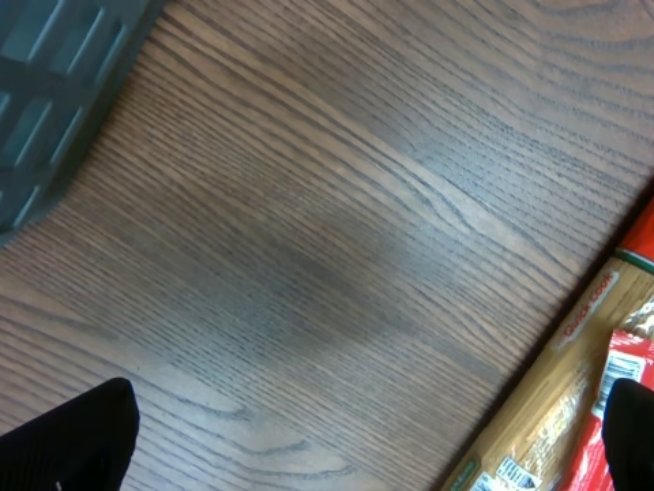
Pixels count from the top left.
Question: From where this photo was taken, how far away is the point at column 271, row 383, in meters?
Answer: 0.248

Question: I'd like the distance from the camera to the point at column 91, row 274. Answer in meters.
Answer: 0.242

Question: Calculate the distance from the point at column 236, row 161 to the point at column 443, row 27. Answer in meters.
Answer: 0.123

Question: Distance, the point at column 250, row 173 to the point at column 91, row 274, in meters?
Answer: 0.099

